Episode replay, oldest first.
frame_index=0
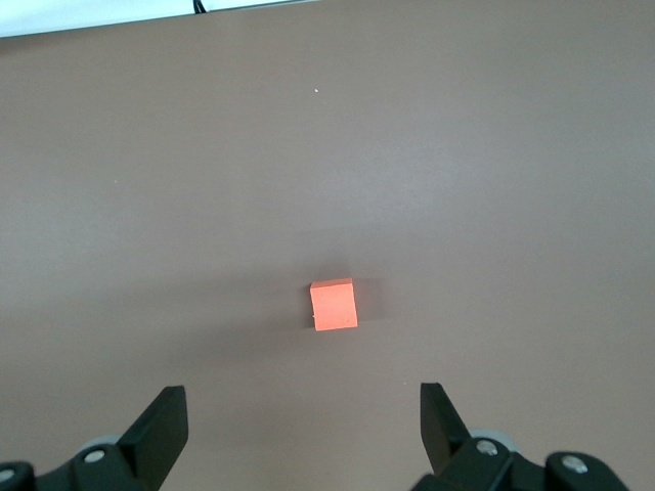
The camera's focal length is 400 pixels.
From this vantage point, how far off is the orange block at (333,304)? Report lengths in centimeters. 55.1 cm.
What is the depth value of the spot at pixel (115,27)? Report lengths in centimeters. 59.1 cm.
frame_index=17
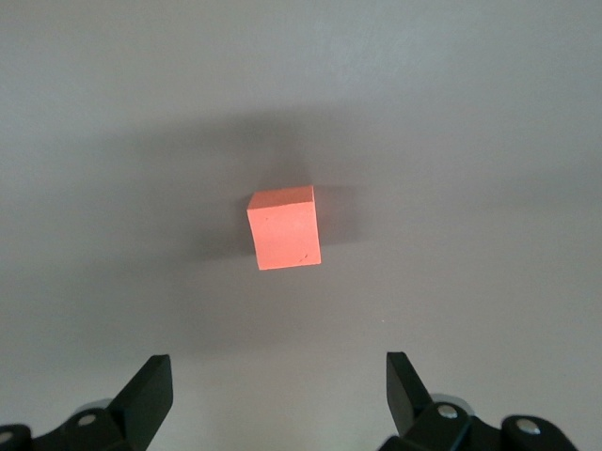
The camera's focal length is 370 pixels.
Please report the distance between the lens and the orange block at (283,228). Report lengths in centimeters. 33.0 cm.
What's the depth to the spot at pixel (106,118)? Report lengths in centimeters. 35.5 cm.
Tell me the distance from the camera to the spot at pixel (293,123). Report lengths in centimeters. 35.4 cm.
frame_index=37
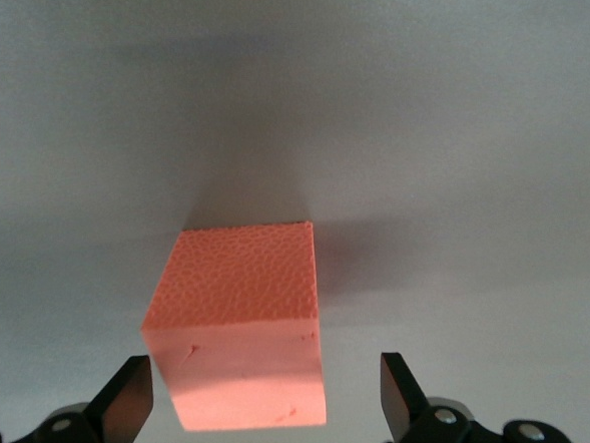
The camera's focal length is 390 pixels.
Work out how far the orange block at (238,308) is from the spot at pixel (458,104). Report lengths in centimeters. 11.2 cm.
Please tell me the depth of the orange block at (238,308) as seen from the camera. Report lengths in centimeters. 13.3 cm.
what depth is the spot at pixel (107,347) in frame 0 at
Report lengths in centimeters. 62.8 cm.
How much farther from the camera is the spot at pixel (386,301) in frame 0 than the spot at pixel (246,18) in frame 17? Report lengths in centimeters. 28.8 cm.
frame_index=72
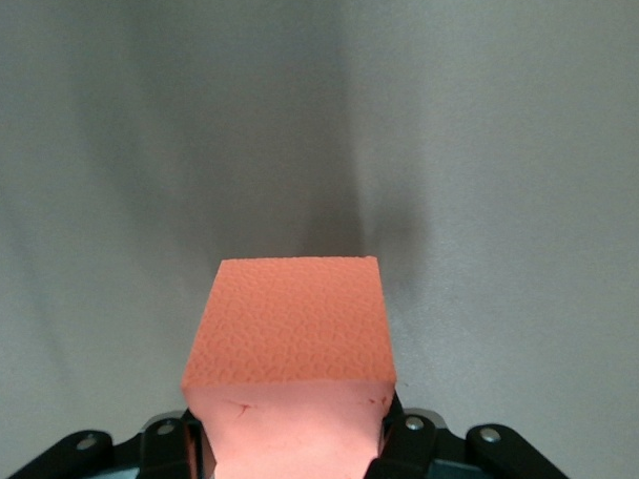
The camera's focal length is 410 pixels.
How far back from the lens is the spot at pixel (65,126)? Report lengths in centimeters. 17.9 cm.
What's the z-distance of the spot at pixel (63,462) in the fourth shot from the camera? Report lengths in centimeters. 9.9 cm.
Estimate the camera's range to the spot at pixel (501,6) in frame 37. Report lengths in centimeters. 13.0 cm.
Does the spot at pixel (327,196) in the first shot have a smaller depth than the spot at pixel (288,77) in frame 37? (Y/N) N.
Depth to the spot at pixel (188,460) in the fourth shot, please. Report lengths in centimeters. 9.7 cm.
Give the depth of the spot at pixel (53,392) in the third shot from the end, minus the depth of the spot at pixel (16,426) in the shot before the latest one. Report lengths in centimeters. 21.4 cm.
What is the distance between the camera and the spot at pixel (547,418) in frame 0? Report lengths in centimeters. 61.3 cm.
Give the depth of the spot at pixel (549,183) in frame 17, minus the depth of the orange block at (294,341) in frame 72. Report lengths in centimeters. 24.7 cm.
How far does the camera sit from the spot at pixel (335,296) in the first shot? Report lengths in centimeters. 55.0 cm.
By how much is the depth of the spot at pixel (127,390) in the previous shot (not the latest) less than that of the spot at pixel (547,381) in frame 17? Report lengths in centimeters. 33.9 cm.
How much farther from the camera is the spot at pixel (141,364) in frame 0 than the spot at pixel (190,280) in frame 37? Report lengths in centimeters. 48.1 cm.
